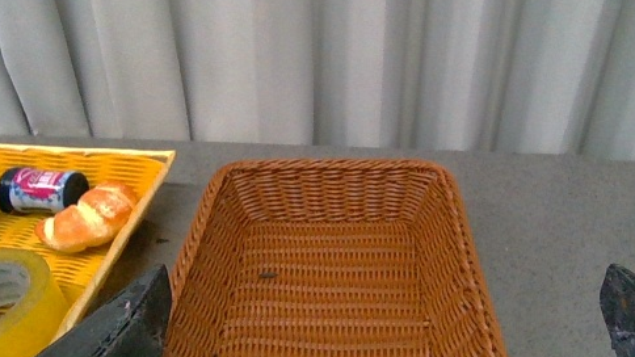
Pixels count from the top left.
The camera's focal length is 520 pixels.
Distance from the fingertips to the basket at column 333, row 337: 34 cm.
